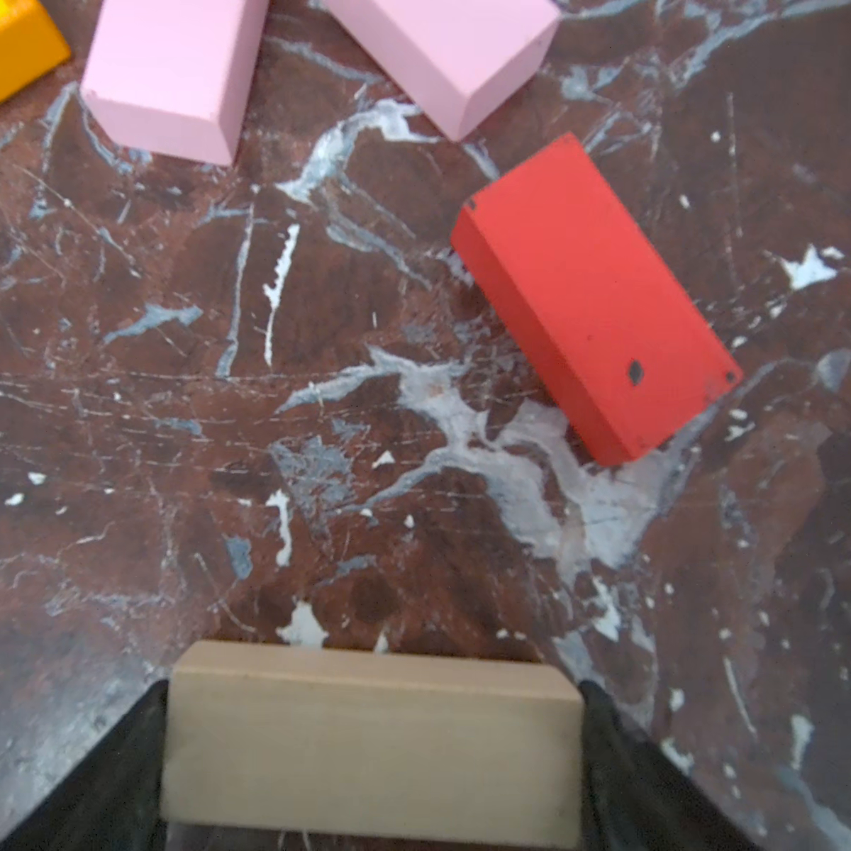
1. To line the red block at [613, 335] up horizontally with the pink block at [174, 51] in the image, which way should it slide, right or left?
left
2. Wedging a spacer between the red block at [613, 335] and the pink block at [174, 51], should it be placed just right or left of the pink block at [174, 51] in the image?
right
